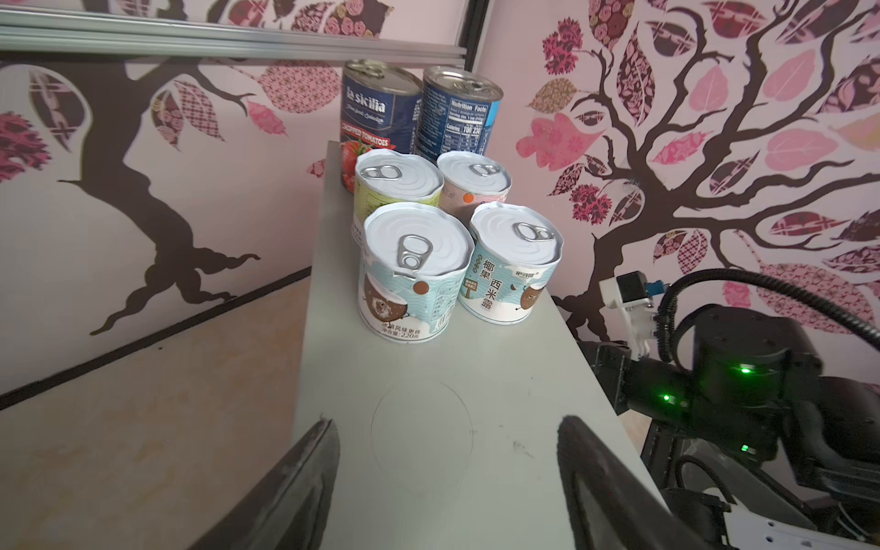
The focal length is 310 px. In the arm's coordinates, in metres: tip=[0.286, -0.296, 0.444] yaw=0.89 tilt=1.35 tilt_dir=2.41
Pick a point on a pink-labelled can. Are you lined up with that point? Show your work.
Pink-labelled can: pixel (478, 180)
Spot straight below the gripper: (403, 519)
Offset right in the picture ≈ 0.040 m
Offset up in the picture ≈ 0.227 m
Picture right, in the arm's axes = (cos(yaw), sin(yaw)) = (cos(0.89), sin(0.89)) = (0.629, 0.777)
Picture up, in the arm's axes = (-sin(yaw), cos(yaw)) = (-0.777, 0.629)
Move = offset right × picture right + offset up × picture up = 0.040 × (0.629, 0.777) + 0.227 × (-0.777, 0.629) = (-0.151, 0.174) m
Target = tip + move = (0.286, -0.296) + (-0.151, 0.174) = (0.135, -0.122) m
Length of the move = √((-0.151)² + 0.174²) = 0.230 m
Lined up (within 0.02 m)? 0.230 ≥ 0.02, so no
